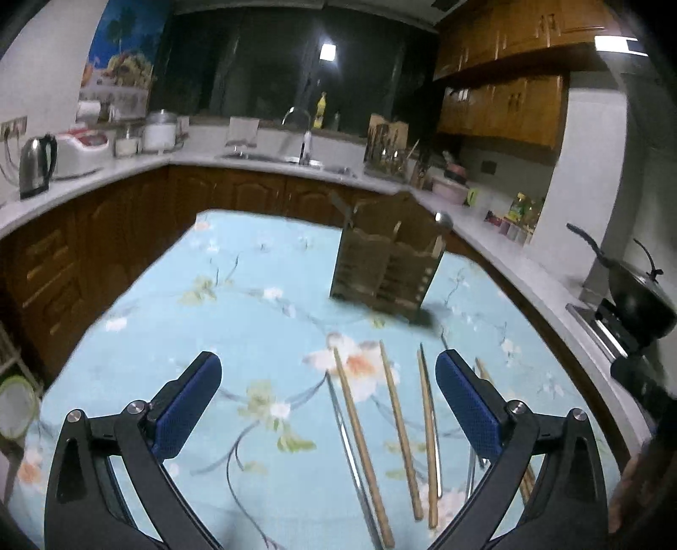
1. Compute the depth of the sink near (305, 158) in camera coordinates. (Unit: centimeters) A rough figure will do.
About 160 centimeters from the camera.
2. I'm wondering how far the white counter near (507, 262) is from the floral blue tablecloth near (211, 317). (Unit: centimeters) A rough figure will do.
I get 77 centimeters.
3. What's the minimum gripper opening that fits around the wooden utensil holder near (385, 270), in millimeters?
I'd estimate 144 millimeters.
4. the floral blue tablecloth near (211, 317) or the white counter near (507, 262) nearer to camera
It looks like the floral blue tablecloth is nearer.
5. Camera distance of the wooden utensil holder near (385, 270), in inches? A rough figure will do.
The wooden utensil holder near (385, 270) sits about 15 inches away.
